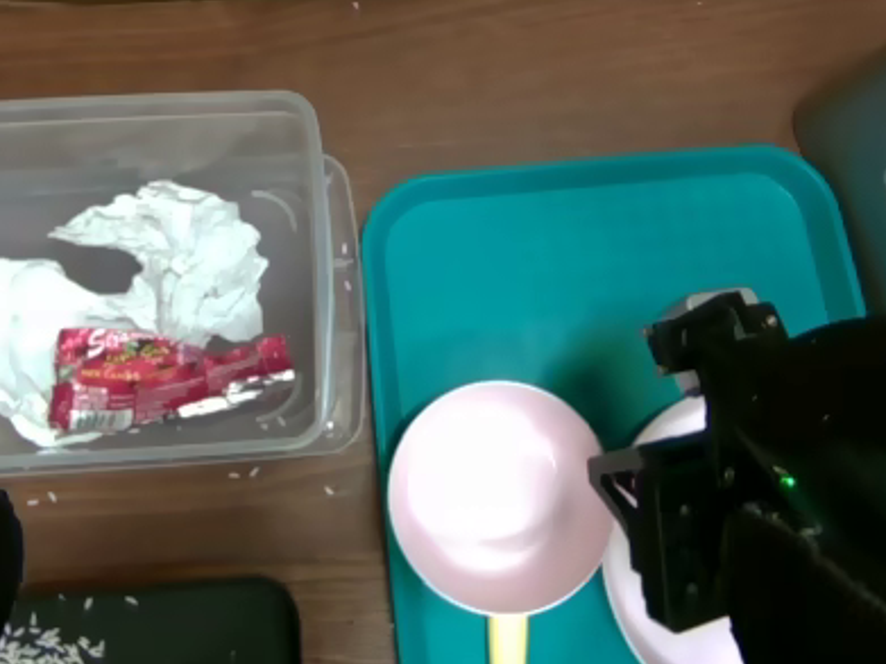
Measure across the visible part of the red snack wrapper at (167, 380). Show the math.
True size ≈ 12.6 cm
Edges: (57, 380), (282, 380)
Size in the image = 282 - 57 = 225 px
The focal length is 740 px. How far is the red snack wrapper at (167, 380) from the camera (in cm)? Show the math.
Distance from the camera = focal length * true size / size in the image = 740 * 12.6 / 225 = 41.4 cm
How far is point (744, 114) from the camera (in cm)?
50.0
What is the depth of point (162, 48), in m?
0.510
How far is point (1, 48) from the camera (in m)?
0.510
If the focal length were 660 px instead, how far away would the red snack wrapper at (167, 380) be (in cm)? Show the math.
Distance from the camera = focal length * true size / size in the image = 660 * 12.6 / 225 = 37.0 cm
